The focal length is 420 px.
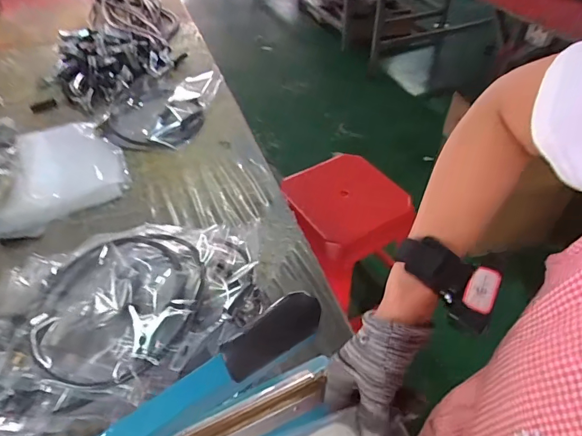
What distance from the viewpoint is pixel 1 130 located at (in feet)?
2.94

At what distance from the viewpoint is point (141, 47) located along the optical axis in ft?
3.93

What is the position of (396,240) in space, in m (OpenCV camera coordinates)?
(0.272, 0.059, 1.075)

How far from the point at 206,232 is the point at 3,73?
971 mm

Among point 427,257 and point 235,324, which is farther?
point 235,324

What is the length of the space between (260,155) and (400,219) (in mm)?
421

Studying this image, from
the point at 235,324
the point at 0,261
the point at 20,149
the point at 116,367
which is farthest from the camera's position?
the point at 20,149

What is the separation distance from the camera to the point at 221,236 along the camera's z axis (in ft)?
2.34

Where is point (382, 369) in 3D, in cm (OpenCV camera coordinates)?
(7.3, 12.1, 33.5)

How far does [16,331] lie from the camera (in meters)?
0.58

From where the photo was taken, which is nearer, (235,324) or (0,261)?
(235,324)

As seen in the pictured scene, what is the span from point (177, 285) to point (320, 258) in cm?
48.3

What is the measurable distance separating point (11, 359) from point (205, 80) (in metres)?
0.77

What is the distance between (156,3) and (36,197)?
115.9 cm

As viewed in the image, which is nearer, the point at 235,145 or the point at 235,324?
the point at 235,324

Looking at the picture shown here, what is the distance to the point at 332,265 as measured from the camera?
3.411ft

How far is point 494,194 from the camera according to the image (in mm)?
354

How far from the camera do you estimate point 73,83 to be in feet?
3.77

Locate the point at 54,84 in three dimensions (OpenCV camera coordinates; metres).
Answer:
(-0.637, -0.361, 1.127)

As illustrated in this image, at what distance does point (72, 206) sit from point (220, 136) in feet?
1.18

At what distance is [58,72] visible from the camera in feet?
3.80

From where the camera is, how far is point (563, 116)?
27.0 centimetres

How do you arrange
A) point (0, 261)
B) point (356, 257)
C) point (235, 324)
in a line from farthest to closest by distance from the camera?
point (356, 257)
point (0, 261)
point (235, 324)
